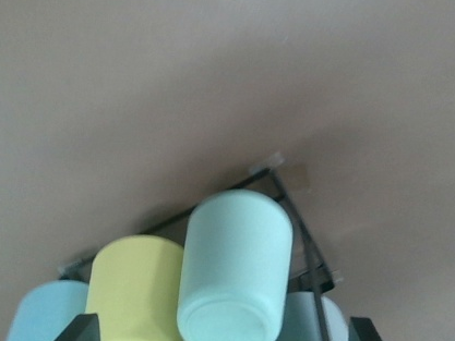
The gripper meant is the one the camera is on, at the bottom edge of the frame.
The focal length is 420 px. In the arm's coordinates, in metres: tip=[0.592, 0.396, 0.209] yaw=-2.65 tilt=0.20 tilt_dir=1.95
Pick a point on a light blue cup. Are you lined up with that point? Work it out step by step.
Light blue cup: pixel (237, 255)
Spot straight below the gripper: (239, 220)
Gap right in the image ≈ -0.001 m
Gap up in the image ≈ -0.012 m
Image right, in the arm's axes = (cos(yaw), sin(yaw)) = (cos(-2.65), sin(-2.65)) = (-0.882, -0.472)
Image up, in the arm's axes = (-sin(yaw), cos(yaw)) = (0.472, -0.882)
Move = gap right * image right + gap up * image up = -0.001 * (-0.882, -0.472) + (-0.012) * (0.472, -0.882) = (-0.005, 0.011) m
Target = tip + move = (0.592, 0.396) + (-0.005, 0.011) = (0.587, 0.407) m
Length of the move = sqrt((-0.005)^2 + 0.011^2) = 0.012 m
Lined up (within 0.02 m)? 0.012 < 0.02, so yes
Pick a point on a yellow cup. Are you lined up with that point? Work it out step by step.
Yellow cup: pixel (135, 275)
Spot straight below the gripper: (239, 220)
Gap right in the image ≈ -0.065 m
Gap up in the image ≈ -0.035 m
Image right, in the arm's axes = (cos(yaw), sin(yaw)) = (cos(-2.65), sin(-2.65)) = (-0.882, -0.472)
Image up, in the arm's axes = (-sin(yaw), cos(yaw)) = (0.472, -0.882)
Move = gap right * image right + gap up * image up = -0.065 * (-0.882, -0.472) + (-0.035) * (0.472, -0.882) = (0.041, 0.062) m
Target = tip + move = (0.592, 0.396) + (0.041, 0.062) = (0.633, 0.458) m
Length of the move = sqrt(0.041^2 + 0.062^2) = 0.074 m
Lined up (within 0.02 m)? 0.074 >= 0.02, so no
